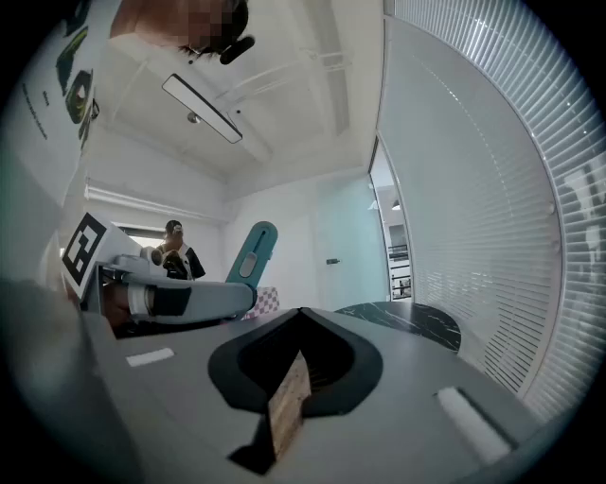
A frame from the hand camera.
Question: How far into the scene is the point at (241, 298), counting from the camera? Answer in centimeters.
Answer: 10 centimeters

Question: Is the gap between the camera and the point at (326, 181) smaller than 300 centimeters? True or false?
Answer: true

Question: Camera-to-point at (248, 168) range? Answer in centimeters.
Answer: 289 centimeters

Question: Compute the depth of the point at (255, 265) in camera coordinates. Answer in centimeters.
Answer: 13 centimeters

